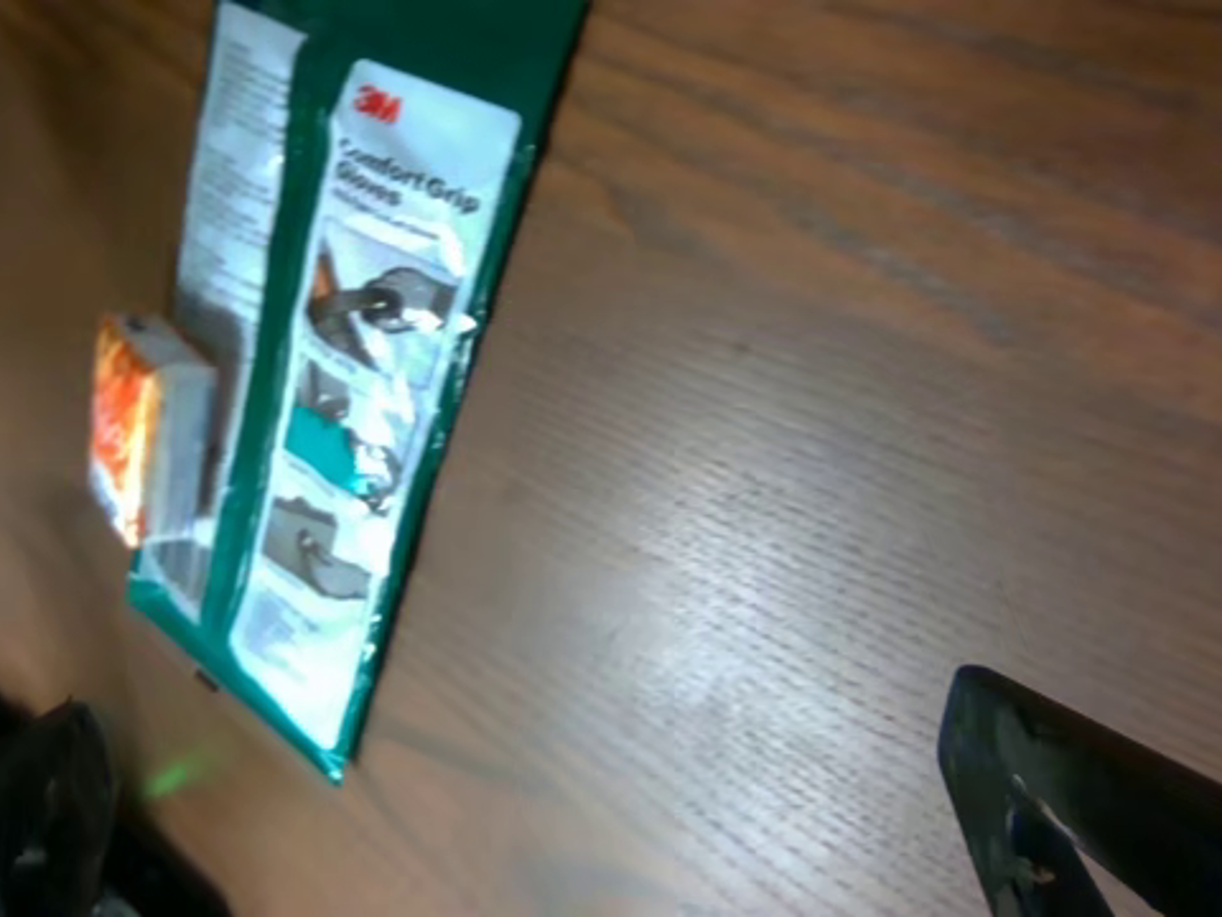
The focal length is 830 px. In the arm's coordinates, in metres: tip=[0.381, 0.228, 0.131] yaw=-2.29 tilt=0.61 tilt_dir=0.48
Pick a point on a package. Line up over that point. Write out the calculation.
Package: at (378, 98)
Spot straight below the gripper: (809, 496)
Offset right in the picture ≈ -0.127 m
Offset up in the picture ≈ 0.104 m
Picture right, in the arm's axes = (cos(yaw), sin(yaw)) = (cos(-2.29), sin(-2.29)) = (-0.659, -0.752)
Picture up, in the arm's axes = (-sin(yaw), cos(yaw)) = (0.752, -0.659)
Move = offset right × picture right + offset up × picture up = -0.127 × (-0.659, -0.752) + 0.104 × (0.752, -0.659) = (0.162, 0.027) m
Target = tip + move = (0.381, 0.228) + (0.162, 0.027) = (0.543, 0.255) m
Distance to move = √(0.162² + 0.027²) = 0.164 m
Lined up already (within 0.02 m)? 0.164 ≥ 0.02, so no
